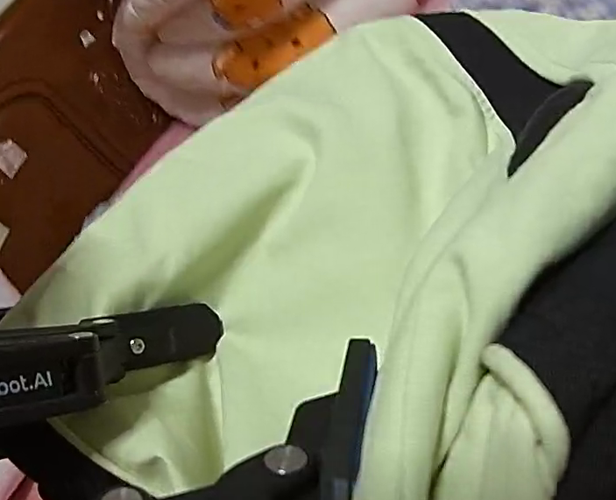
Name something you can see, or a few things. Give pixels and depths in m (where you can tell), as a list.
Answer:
- garment [315,209]
- wooden headboard [25,157]: 1.076 m

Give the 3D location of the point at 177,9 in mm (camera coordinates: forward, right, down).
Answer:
(896, -255, -432)

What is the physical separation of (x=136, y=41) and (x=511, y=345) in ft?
3.712

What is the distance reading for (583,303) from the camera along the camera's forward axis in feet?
0.282

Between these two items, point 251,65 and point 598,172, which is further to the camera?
point 251,65

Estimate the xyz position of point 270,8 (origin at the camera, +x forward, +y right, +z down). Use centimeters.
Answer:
(81.3, -7.3, -39.0)

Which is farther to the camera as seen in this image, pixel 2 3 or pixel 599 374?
pixel 2 3

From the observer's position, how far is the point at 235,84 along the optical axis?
96.4 cm

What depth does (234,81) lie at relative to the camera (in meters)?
0.961

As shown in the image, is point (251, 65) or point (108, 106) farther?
point (108, 106)

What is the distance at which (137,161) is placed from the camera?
4.108 feet

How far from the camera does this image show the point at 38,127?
1085 mm

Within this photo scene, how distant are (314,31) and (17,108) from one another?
27.26 inches

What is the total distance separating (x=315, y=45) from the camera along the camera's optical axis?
87.2 centimetres

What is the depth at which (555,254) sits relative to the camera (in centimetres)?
9.0

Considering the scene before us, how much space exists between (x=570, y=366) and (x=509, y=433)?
17 mm

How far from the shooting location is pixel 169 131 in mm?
1267

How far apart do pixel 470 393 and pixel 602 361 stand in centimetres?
2.5
